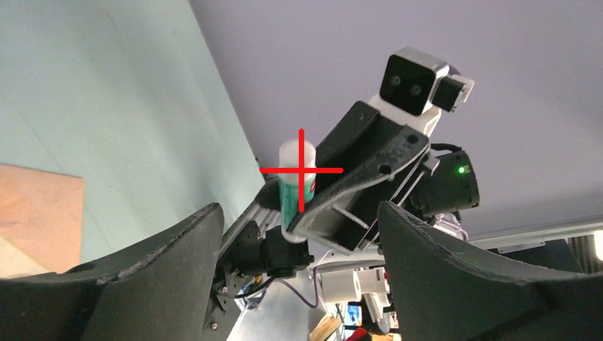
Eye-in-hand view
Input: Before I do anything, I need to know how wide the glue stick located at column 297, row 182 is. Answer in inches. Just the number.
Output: 0.7
